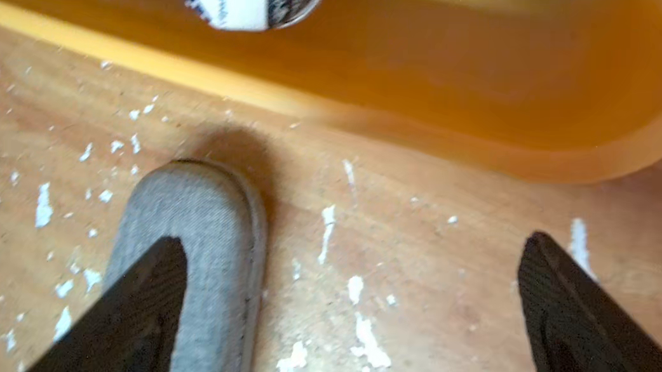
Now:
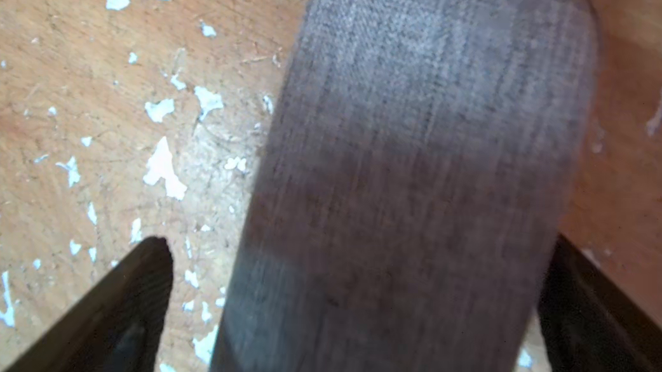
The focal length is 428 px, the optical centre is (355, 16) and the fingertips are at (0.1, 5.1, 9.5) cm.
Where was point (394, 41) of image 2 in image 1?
[148, 238]
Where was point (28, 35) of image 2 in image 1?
out of view
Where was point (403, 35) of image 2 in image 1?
[152, 235]
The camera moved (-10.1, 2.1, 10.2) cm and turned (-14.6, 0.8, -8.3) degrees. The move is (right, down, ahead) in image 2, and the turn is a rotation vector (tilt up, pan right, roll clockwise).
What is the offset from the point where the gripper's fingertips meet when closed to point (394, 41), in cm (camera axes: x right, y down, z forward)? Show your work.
Match in image 1: (148, 238)
Lens distortion: small
Corrected for the turn = (148, 238) rotated by (14.6, -0.8, 8.3) degrees = (138, 86)
Disparity in x = 138 - 394 = -256 px
Pixels from centre = 138 - 355 = -217 px
Depth = (focal length * move right - pixels from centre * move ahead) / disparity = (428 * (-10.1) - (-217) * 10.2) / (-256) = (-4322.8 - (-2213.4)) / (-256) = -2109.4 / (-256) = 8.2 cm
Right of the camera = (x - centre x) * depth / focal length = (394 - 355) * 8.2 / 428 = 0.7 cm
Down from the camera = (y - centre y) * depth / focal length = (41 - 16) * 8.2 / 428 = 0.5 cm
Offset = (right, down, depth) - fingertips = (0.7, 0.5, 8.2) - (0.1, 5.1, 9.5) = (0.6, -4.6, -1.3) cm
Between the fingers? no
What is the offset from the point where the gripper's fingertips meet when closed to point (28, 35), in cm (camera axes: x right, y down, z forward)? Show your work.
Match in image 1: out of view, so can't triangulate
Depth ≈ 13.9 cm
Right of the camera = (x - centre x) * depth / focal length = (28 - 355) * 13.9 / 428 = -10.6 cm
Down from the camera = (y - centre y) * depth / focal length = (35 - 16) * 13.9 / 428 = 0.6 cm
Offset = (right, down, depth) - fingertips = (-10.6, 0.6, 13.9) - (0.1, 5.1, 9.5) = (-10.7, -4.5, 4.4) cm
Between the fingers? no
